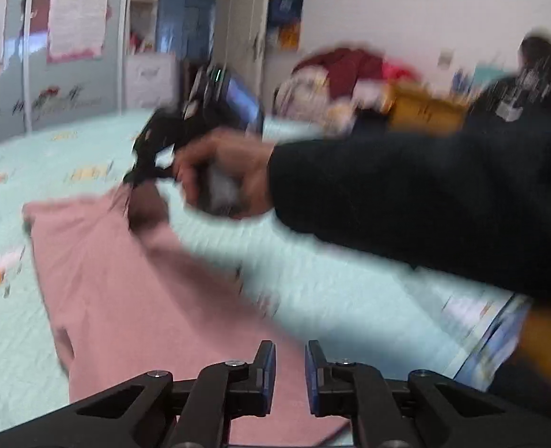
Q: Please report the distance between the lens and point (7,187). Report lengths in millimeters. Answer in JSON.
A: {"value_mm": 677}
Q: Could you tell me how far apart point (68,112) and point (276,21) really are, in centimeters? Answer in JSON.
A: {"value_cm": 178.8}
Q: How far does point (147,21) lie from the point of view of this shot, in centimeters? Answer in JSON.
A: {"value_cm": 241.6}
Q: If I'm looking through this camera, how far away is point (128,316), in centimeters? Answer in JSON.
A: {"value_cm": 32.9}
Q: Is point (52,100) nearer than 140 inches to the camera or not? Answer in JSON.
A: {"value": true}
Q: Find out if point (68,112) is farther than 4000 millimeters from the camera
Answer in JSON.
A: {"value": false}
